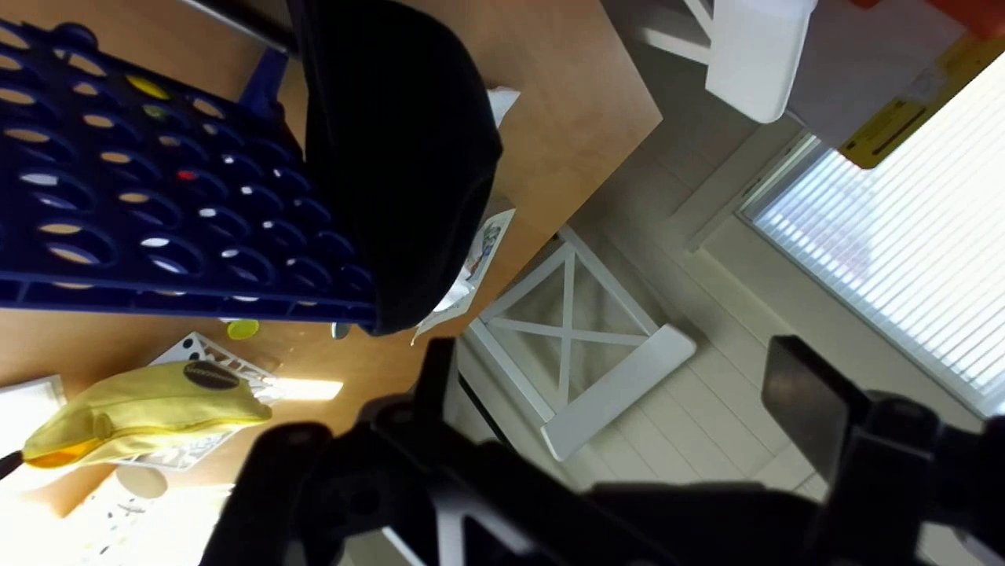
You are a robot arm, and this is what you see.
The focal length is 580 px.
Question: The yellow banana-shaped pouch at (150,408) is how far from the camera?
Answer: 55.4 centimetres

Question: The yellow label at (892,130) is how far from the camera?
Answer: 127.1 centimetres

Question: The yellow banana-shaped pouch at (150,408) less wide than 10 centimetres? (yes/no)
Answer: yes

